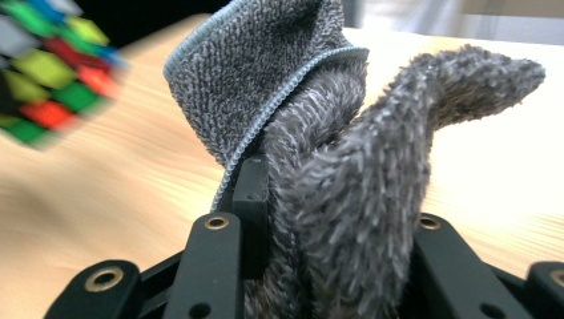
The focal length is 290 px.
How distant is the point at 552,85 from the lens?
0.921 feet

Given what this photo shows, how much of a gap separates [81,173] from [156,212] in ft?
0.37

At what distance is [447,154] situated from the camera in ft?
0.77

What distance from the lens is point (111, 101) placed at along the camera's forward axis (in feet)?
1.30

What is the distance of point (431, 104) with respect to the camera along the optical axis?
68 mm

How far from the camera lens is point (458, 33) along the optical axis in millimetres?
1366

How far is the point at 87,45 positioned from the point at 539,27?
5.295 ft

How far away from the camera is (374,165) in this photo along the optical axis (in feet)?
0.20

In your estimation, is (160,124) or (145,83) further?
(145,83)

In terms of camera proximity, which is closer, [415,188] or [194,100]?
[415,188]

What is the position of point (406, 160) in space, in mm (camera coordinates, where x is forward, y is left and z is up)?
(64, -28, 0)

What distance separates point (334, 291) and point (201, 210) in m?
0.18

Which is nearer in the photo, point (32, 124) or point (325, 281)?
point (325, 281)

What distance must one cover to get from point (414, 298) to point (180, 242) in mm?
180

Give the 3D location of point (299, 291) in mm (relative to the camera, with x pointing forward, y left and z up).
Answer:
(74, -5, -34)

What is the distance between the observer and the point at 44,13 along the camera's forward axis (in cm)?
16.0

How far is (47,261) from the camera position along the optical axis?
214mm

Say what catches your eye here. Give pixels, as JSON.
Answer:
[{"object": "bunched grey cloth", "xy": [319, 133]}]
